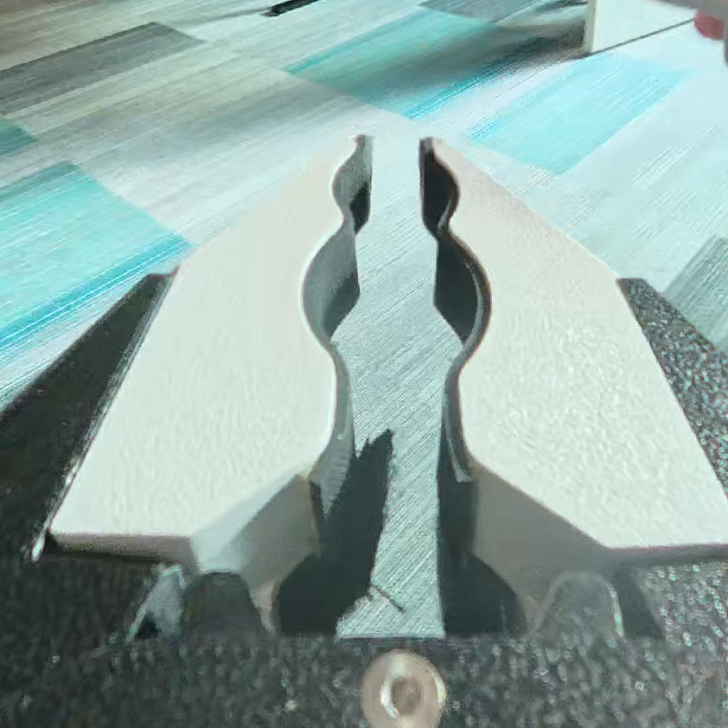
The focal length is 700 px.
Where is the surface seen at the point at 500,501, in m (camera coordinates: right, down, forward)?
(0.014, 0.013, 0.073)

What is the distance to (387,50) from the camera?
2741 mm

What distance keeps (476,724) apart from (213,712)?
0.018 metres

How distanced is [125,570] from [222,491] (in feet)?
0.034

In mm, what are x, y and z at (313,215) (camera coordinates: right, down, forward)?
(-8, -24, 106)

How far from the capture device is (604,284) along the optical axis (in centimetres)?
9.3

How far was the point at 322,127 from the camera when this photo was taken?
232.1 centimetres

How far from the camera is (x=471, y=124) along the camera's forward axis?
224.3 cm

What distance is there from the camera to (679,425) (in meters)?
0.077

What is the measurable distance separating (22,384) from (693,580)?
171.0cm

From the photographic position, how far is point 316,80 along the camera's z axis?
258.2 cm

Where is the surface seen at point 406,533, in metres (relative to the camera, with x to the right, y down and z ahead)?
(0.075, 0.270, 1.275)

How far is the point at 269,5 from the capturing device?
3.269 m

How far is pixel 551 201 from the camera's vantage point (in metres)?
1.904

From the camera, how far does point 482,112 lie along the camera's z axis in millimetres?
2298
